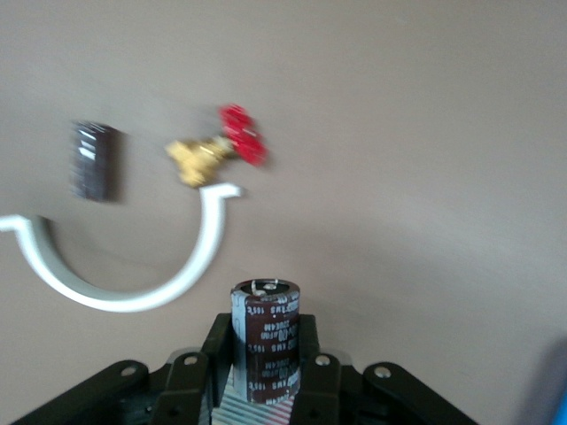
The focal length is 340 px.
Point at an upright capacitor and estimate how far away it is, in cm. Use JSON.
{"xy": [266, 342], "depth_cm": 14.1}
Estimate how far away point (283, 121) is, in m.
0.303
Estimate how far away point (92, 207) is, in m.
0.300
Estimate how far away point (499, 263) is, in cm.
32.4
